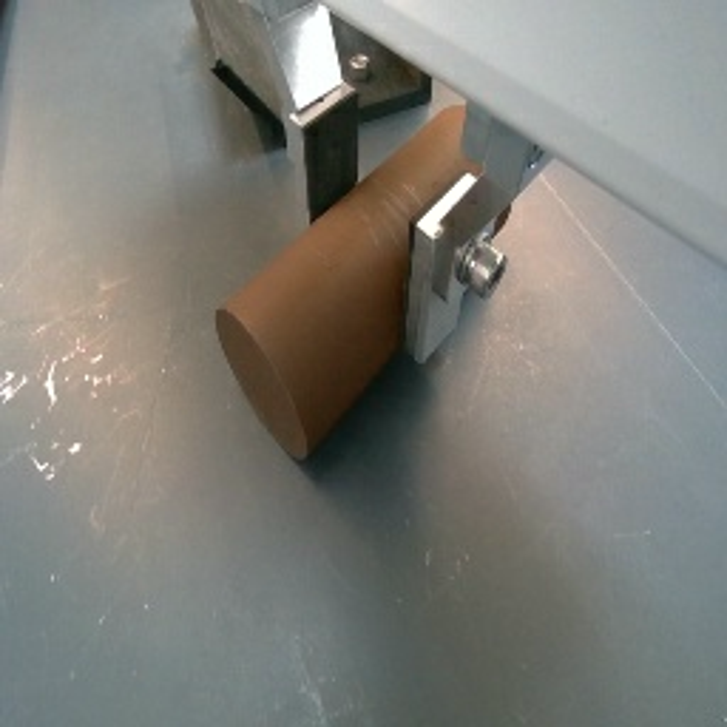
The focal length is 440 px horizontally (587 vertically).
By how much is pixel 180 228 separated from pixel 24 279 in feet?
0.209

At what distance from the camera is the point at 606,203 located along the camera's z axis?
0.626 ft

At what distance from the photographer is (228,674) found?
0.111 meters

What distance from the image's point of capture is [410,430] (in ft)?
0.465

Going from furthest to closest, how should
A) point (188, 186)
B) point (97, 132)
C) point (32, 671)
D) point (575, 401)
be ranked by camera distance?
point (97, 132)
point (188, 186)
point (575, 401)
point (32, 671)

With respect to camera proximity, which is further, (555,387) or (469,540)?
(555,387)

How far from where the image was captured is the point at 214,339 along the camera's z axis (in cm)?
16.2

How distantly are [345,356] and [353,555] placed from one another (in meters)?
0.042

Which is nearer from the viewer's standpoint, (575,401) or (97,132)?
(575,401)

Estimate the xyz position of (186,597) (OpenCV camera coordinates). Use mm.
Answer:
(-46, 48, 120)

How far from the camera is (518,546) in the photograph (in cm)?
12.3

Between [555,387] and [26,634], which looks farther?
[555,387]

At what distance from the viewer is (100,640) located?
0.115 metres

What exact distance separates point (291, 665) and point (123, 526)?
0.059 metres

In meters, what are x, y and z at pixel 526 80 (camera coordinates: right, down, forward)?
(0.027, -0.033, 0.069)

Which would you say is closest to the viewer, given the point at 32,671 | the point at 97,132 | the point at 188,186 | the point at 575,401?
the point at 32,671

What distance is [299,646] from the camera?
0.372 ft

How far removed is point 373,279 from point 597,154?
75 mm

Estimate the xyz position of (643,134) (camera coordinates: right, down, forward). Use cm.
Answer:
(3.8, -2.3, 5.9)

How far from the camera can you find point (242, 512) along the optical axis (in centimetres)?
13.1

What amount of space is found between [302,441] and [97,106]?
0.209 metres

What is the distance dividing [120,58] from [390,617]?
0.286 m

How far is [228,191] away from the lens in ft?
0.663
